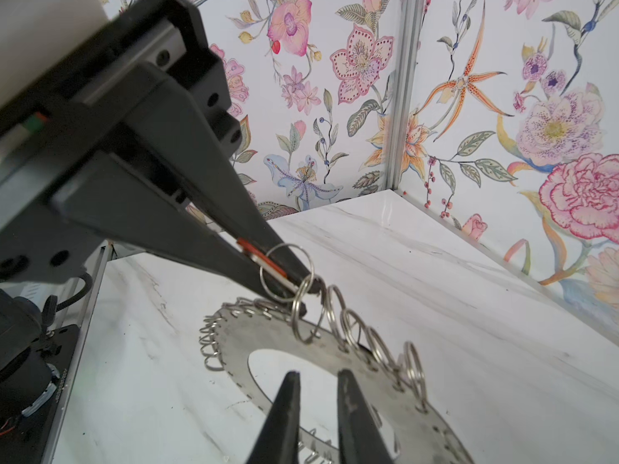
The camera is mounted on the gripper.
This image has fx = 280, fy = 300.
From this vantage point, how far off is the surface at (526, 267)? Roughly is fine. 53 centimeters
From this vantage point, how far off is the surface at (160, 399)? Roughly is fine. 36 centimeters
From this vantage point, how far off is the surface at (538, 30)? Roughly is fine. 43 centimeters
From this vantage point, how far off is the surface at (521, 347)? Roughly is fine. 39 centimeters
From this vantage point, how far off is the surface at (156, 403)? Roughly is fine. 36 centimeters
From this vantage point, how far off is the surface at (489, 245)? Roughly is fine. 60 centimeters
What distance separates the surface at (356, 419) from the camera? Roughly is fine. 7 centimeters
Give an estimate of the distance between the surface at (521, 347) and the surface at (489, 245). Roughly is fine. 25 centimeters
